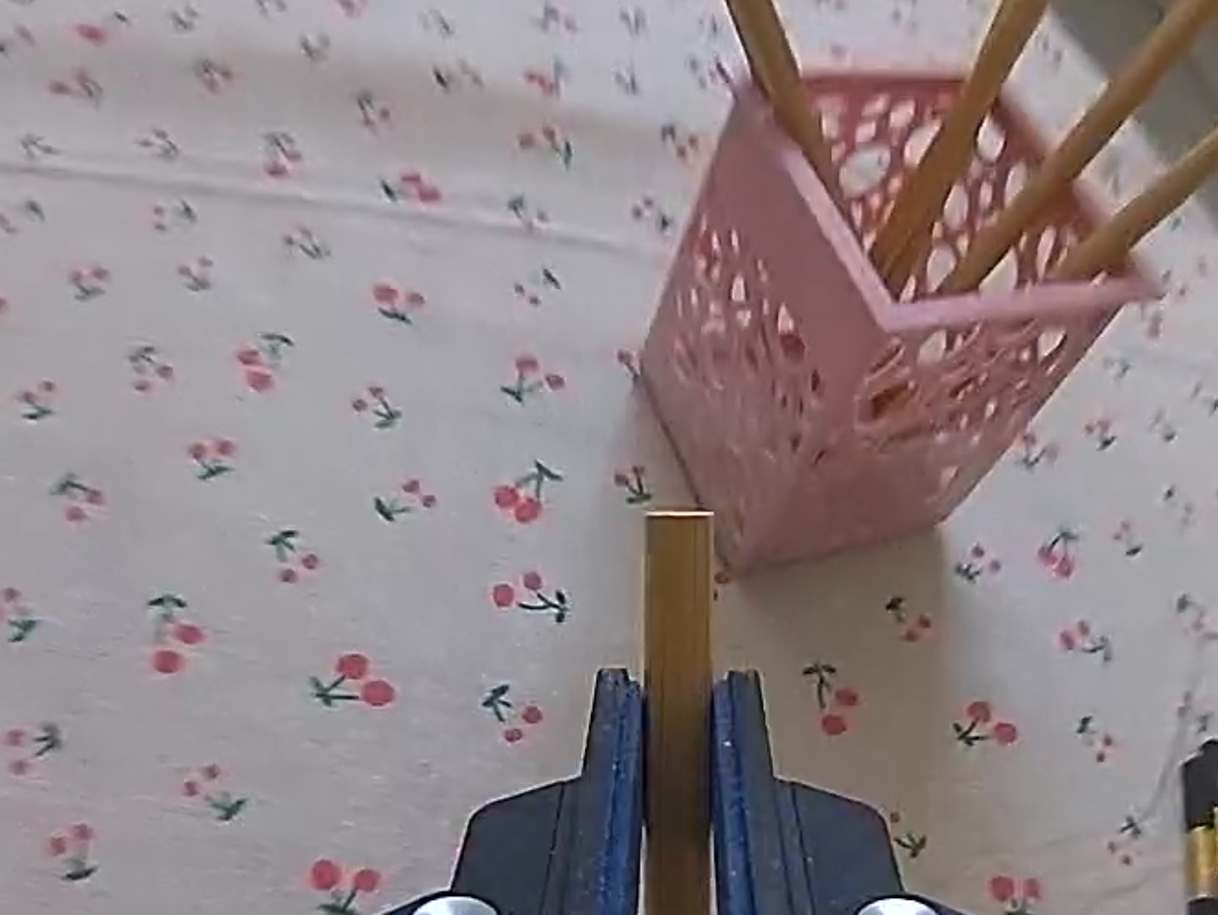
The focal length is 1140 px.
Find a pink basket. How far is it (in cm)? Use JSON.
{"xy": [832, 413], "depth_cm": 22.3}
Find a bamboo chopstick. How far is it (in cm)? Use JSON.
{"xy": [1108, 245], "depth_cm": 22.5}
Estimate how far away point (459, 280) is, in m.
0.303
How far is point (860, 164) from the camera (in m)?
0.270
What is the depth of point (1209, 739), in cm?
28.6
